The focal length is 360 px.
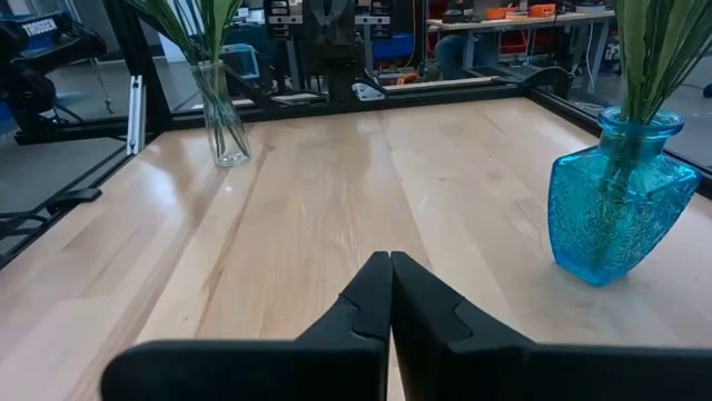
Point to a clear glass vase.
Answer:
(223, 126)

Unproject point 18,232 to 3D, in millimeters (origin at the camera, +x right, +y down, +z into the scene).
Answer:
(-389, 34, 406)

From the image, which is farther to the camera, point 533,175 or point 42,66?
point 42,66

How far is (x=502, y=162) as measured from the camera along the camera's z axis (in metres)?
0.472

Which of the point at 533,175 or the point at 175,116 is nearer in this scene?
the point at 533,175

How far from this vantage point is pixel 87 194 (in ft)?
1.550

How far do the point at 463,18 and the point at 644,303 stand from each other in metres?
3.280

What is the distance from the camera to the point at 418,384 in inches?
2.90

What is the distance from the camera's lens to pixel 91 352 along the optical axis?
0.861 ft

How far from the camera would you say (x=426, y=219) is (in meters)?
0.371

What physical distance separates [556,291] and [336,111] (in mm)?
535

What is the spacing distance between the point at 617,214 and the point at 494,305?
0.104 m

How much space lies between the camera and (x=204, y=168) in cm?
53.4

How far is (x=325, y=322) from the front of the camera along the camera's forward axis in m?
0.063

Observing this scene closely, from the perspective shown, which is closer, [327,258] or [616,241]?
[616,241]

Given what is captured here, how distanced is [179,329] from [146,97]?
1.783ft

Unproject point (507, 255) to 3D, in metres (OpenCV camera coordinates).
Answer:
(0.132, 0.047, 0.315)

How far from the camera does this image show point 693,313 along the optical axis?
248 millimetres
